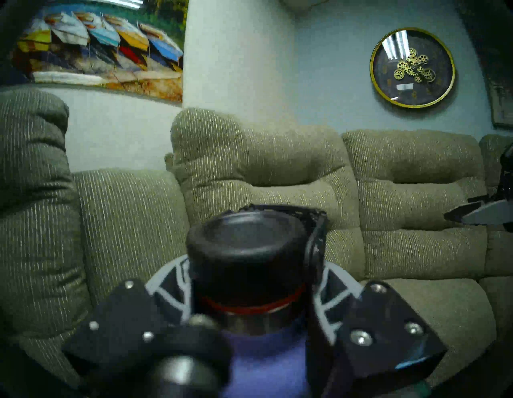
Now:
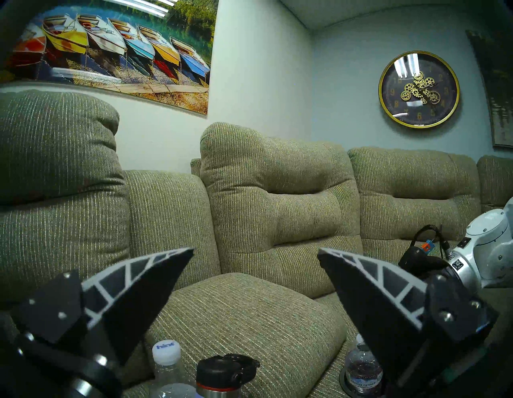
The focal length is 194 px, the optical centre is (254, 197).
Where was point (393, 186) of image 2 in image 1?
[393, 171]
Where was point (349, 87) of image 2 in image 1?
[338, 68]
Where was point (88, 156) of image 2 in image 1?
[25, 158]
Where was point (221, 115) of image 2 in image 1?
[197, 102]
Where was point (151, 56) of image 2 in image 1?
[116, 43]
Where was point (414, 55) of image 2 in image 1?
[404, 32]
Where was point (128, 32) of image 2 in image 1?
[92, 22]
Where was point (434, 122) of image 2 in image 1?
[430, 101]
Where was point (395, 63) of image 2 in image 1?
[384, 41]
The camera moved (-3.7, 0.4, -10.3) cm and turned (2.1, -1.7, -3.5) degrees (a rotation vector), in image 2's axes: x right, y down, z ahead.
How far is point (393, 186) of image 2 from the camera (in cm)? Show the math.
Same point in image 1: (393, 171)
Lens distortion: too large to triangulate
Estimated depth ≈ 87.2 cm
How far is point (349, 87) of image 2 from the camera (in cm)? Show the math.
Same point in image 1: (338, 68)
Lens distortion: too large to triangulate
Estimated depth ≈ 147.7 cm
